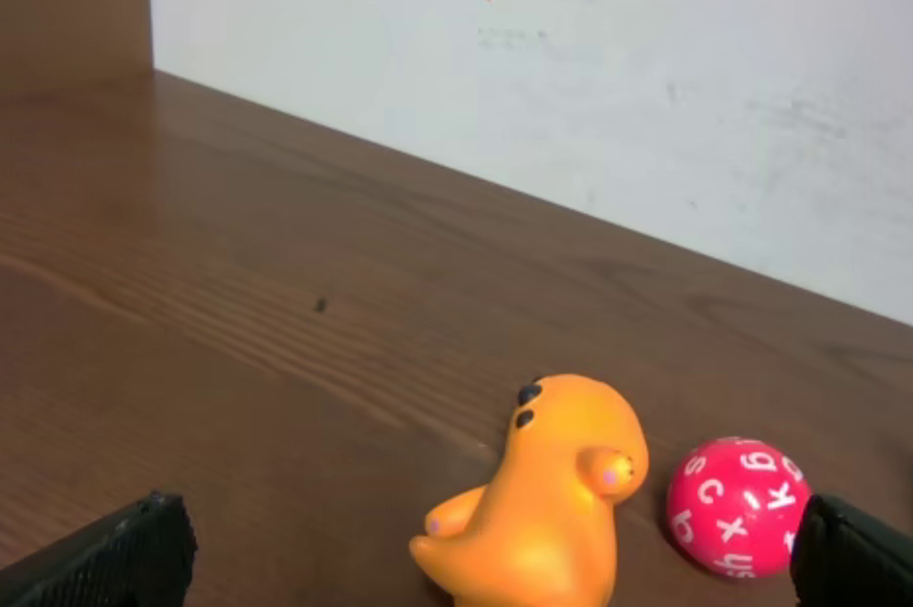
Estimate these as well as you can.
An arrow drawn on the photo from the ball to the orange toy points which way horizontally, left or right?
left
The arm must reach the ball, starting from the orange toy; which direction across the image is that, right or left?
right
